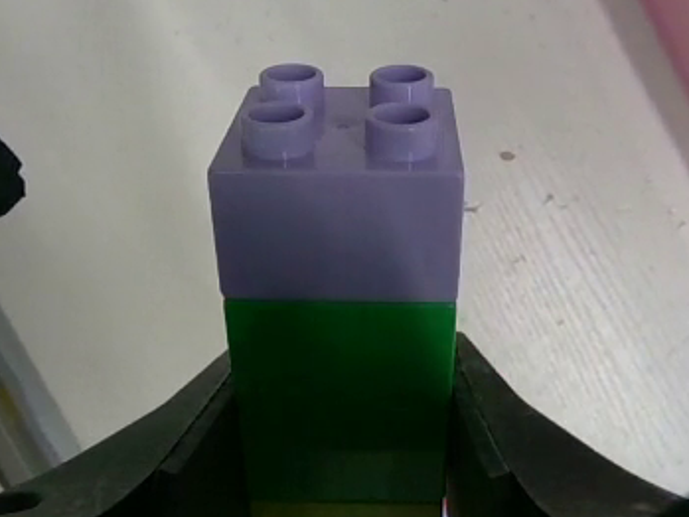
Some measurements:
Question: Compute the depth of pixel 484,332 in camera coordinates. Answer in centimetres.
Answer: 31.9 centimetres.

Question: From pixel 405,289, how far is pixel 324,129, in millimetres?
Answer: 24 millimetres.

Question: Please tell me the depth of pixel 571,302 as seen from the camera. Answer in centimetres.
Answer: 32.0 centimetres.

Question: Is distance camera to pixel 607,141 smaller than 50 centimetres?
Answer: Yep.

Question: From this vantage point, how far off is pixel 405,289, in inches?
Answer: 4.0 inches.

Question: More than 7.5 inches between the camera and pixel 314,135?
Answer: Nope.

